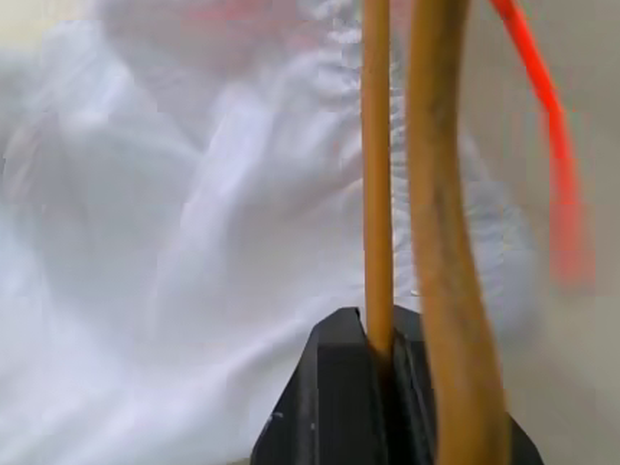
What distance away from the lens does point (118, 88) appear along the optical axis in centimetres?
23.3

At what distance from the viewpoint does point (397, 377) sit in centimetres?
7.0

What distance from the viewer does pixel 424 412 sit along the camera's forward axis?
6.4cm

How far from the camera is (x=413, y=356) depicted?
69 mm

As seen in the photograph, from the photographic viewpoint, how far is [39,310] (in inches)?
8.85

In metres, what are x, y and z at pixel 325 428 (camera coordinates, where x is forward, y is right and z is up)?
(0.061, 0.002, -0.022)

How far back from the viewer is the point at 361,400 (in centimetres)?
6.5

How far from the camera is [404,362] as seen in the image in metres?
0.069

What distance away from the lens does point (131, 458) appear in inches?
7.34

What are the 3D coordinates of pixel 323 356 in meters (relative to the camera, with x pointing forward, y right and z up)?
(0.071, 0.002, -0.016)

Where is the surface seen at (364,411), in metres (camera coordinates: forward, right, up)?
(0.063, 0.006, -0.020)

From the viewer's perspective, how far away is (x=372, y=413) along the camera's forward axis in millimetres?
63

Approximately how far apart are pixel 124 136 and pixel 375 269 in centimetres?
17.3
